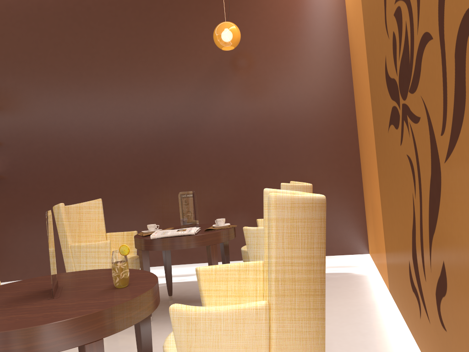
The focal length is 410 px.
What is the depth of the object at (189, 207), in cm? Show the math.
Opposite edges: (187, 191), (190, 226)
Real span ≈ 30.9 cm
Span in the image = sqrt((190 - 187)^2 + (226 - 191)^2) = 35 px
Depth = focal length * real span / span in the image = 410 * 30.9 / 35 = 362.0 cm
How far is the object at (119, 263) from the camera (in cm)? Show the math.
Opposite edges: (121, 245), (121, 288)
Real span ≈ 17.4 cm
Span in the image = 288 - 245 = 43 px
Depth = focal length * real span / span in the image = 410 * 17.4 / 43 = 165.9 cm
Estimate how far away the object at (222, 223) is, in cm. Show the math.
Opposite edges: (213, 227), (229, 223)
Real span ≈ 14.3 cm
Span in the image = sqrt((229 - 213)^2 + (227 - 223)^2) = 16 px
Depth = focal length * real span / span in the image = 410 * 14.3 / 16 = 366.4 cm
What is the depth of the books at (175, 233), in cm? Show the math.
Opposite edges: (150, 235), (200, 230)
Real span ≈ 40.0 cm
Span in the image = sqrt((200 - 150)^2 + (235 - 230)^2) = 50 px
Depth = focal length * real span / span in the image = 410 * 40.0 / 50 = 328.0 cm
